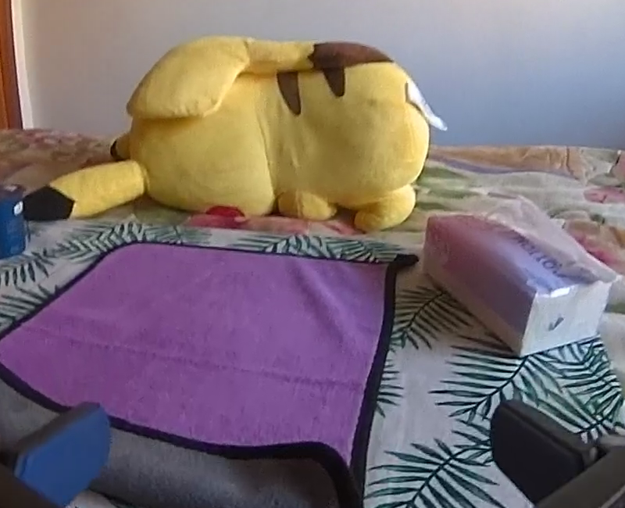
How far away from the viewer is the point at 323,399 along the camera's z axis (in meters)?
0.357

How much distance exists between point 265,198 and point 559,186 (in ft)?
1.448

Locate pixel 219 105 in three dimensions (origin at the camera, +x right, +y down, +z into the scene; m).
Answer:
(-0.110, -0.178, 0.669)

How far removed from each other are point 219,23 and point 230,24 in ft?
0.117

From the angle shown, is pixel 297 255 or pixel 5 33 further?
pixel 5 33

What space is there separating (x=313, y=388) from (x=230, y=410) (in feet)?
0.188

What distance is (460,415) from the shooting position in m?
0.347

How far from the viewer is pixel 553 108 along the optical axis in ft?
5.035

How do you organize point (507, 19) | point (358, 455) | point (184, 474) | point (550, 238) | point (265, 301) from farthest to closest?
point (507, 19) → point (265, 301) → point (550, 238) → point (358, 455) → point (184, 474)

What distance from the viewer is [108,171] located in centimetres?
67.5

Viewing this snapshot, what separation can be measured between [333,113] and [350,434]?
1.404 feet

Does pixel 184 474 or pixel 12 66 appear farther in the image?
pixel 12 66

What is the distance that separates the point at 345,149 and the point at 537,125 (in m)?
1.122

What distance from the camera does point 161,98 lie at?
0.649 meters

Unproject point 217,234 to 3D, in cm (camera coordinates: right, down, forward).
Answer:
(-10.0, -2.1, 60.7)

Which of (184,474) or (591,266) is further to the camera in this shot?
(591,266)

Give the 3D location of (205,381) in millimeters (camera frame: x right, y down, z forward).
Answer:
(-71, 84, 370)

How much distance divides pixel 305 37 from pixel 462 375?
1.423m

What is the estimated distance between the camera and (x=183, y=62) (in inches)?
26.11

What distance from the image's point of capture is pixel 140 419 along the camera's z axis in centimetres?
33.2

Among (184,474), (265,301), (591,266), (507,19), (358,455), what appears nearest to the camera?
(184,474)

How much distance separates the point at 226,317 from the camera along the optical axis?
0.446 meters

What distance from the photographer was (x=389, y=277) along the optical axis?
50.9cm
